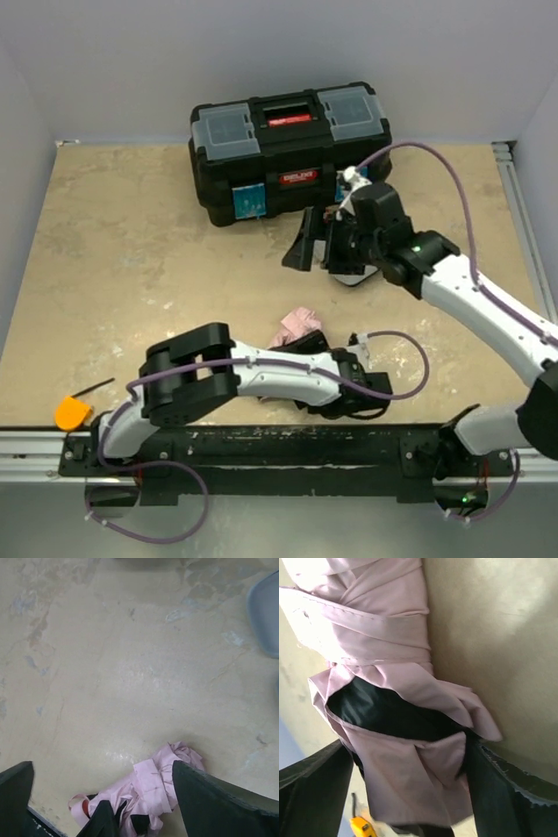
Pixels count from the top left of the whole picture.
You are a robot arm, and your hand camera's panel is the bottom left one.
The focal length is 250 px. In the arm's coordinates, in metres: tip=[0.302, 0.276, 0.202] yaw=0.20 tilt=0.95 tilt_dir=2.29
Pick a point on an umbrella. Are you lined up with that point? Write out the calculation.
Umbrella: pixel (155, 781)
Going straight down, the gripper lands at: (193, 736)
Offset right in the image ≈ -0.028 m
Offset up in the image ≈ -0.045 m
Image right, in the arm's axes = (cos(yaw), sin(yaw)) = (cos(0.20), sin(0.20)) = (0.980, 0.199)
Image up, in the arm's axes = (-sin(yaw), cos(yaw)) = (-0.199, 0.980)
Move = offset right · image right + offset up · image up = -0.028 · (0.980, 0.199) + (-0.045) · (-0.199, 0.980) = (-0.018, -0.050) m
New position = tip + move = (0.302, 0.276) + (-0.018, -0.050) = (0.284, 0.226) m
Distance to move = √((-0.018)² + (-0.050)²) = 0.053 m
Lined up (within 0.02 m)? 0.053 ≥ 0.02, so no
